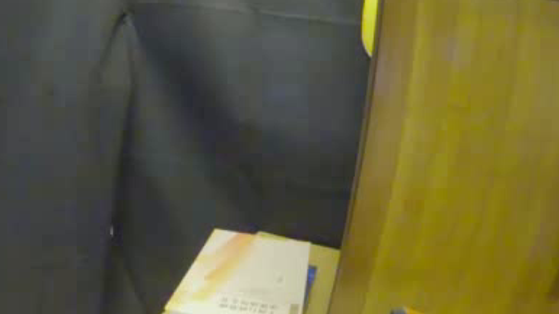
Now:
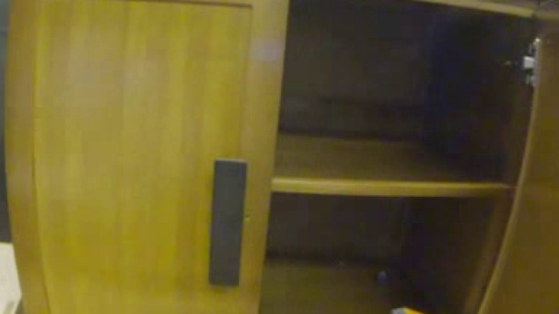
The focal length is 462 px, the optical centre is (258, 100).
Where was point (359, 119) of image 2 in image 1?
out of view
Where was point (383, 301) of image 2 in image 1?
out of view
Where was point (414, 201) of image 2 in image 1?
out of view
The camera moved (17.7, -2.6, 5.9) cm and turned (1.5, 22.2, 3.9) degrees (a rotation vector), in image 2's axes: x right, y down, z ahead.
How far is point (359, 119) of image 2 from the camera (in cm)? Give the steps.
Same point in image 1: out of view, so can't triangulate
Estimated depth: about 80.5 cm
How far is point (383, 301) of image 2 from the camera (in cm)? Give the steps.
Same point in image 1: out of view, so can't triangulate
Estimated depth: about 68.7 cm
